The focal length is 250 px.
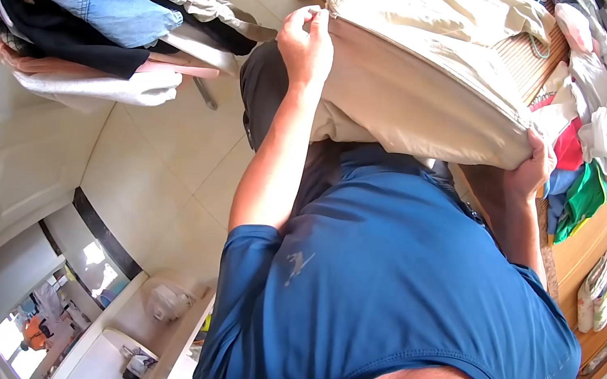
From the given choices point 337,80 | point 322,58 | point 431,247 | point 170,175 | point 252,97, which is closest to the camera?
point 431,247

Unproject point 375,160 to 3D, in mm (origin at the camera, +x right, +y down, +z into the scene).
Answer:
(129, -51, 427)

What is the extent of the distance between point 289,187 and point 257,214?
63 millimetres

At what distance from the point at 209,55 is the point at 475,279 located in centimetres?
61.2

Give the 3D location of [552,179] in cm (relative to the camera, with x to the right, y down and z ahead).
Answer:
(50.5, -0.8, 31.2)

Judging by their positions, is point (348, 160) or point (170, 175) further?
point (170, 175)

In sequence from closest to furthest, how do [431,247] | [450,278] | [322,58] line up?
[450,278] < [431,247] < [322,58]

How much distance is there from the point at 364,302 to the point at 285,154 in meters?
0.222

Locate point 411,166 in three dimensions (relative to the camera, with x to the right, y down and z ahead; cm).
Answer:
(19.7, -4.0, 42.3)

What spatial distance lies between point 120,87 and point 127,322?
121.8 cm

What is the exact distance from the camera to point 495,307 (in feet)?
0.475

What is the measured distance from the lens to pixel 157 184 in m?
1.047

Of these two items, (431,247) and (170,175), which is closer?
(431,247)

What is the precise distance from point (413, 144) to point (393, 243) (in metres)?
0.193

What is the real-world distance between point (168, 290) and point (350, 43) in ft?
4.282

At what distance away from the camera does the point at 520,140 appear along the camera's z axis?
9.77 inches

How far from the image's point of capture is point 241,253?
0.976 feet

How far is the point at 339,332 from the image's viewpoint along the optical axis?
166mm

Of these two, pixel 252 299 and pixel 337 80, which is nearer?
pixel 252 299

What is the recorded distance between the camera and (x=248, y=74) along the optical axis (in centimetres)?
46.7

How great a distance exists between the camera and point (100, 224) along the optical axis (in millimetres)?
1207

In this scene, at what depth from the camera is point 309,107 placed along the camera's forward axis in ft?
1.099

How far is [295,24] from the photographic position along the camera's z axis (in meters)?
0.290
